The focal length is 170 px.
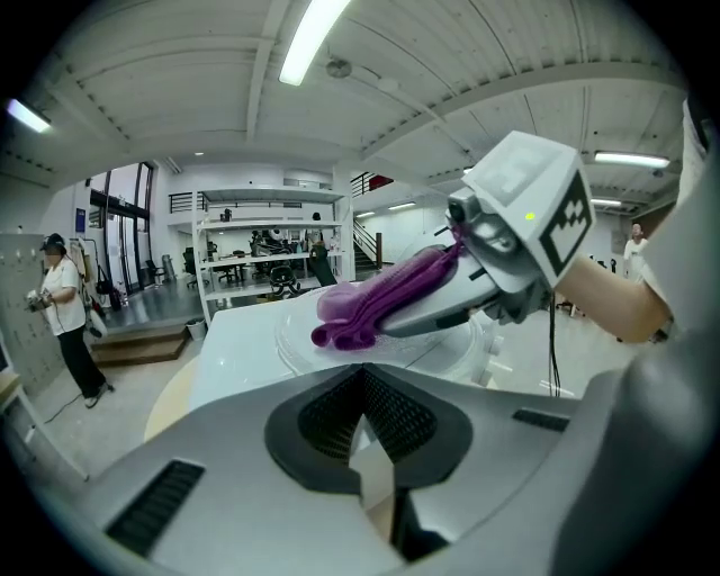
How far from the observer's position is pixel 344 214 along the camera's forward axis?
2.511 metres

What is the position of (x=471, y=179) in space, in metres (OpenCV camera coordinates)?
(0.091, -0.084, 0.110)

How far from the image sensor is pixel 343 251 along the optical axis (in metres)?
2.684

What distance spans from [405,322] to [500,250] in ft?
0.288

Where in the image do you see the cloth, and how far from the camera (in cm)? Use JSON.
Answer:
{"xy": [378, 304], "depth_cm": 13.9}

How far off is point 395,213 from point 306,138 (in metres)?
4.319

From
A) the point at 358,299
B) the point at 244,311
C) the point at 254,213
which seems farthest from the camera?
the point at 254,213

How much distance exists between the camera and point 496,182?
0.093 metres

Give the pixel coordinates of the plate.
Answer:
(294, 336)

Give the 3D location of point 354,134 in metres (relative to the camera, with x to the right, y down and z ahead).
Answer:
(-0.072, -2.318, 2.135)

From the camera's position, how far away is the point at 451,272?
12.1cm

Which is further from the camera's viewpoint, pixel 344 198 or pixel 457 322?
pixel 344 198

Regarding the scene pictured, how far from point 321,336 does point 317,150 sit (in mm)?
3167

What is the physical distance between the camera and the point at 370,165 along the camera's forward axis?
2899 millimetres

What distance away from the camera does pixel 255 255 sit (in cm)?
195.8

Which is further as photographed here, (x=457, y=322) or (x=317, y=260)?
(x=317, y=260)

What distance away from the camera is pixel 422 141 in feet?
7.303

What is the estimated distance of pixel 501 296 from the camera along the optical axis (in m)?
0.106

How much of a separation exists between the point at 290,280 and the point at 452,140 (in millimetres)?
3279
